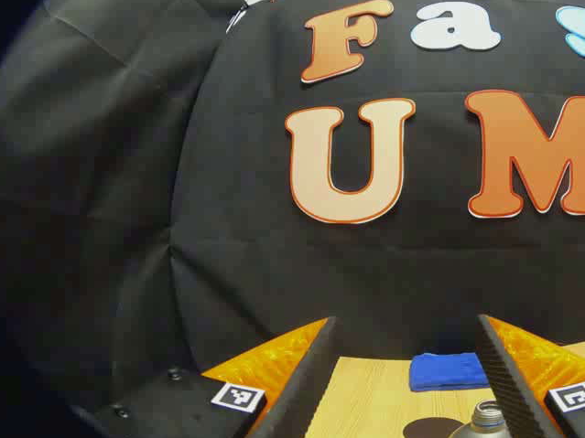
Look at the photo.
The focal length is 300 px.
Q1. Camera distance of the point at [314, 236] in millimeters? Format: JSON
A1. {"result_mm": 601}

Q2. Camera distance of the point at [493, 20] in millimeters? Format: JSON
A2. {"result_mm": 429}

Q3. Camera distance of the point at [208, 114] in millimeters? Format: JSON
A3. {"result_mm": 715}

